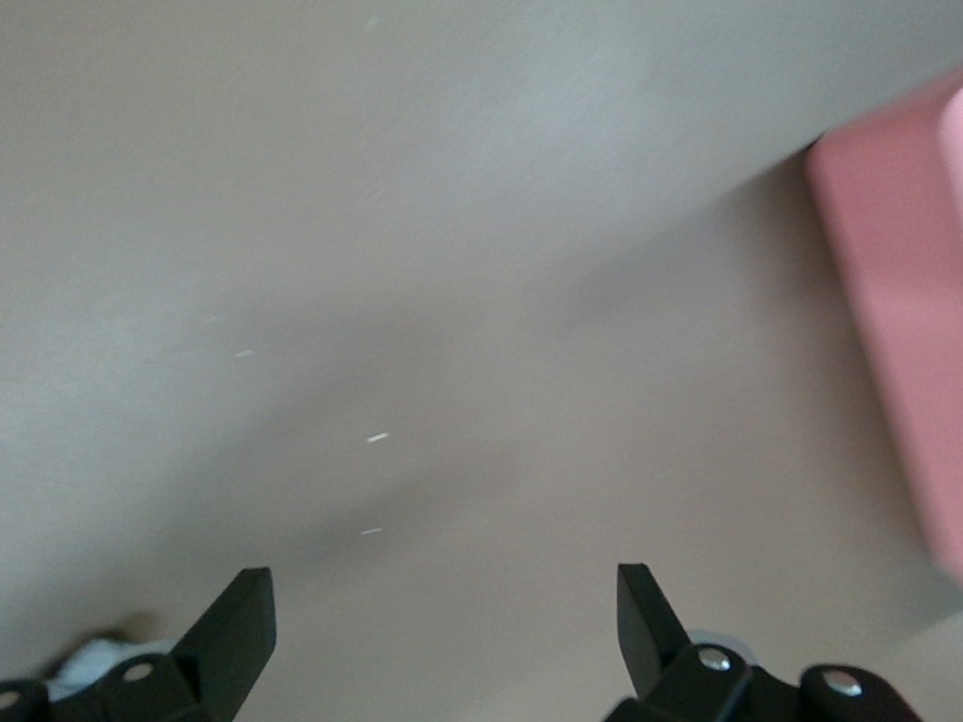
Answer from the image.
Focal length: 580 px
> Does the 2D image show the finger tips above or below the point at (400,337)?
below
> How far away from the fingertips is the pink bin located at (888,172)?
about 10.2 in
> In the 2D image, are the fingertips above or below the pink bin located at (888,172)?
below
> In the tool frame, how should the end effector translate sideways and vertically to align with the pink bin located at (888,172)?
right: 7.6 in, up: 5.3 in
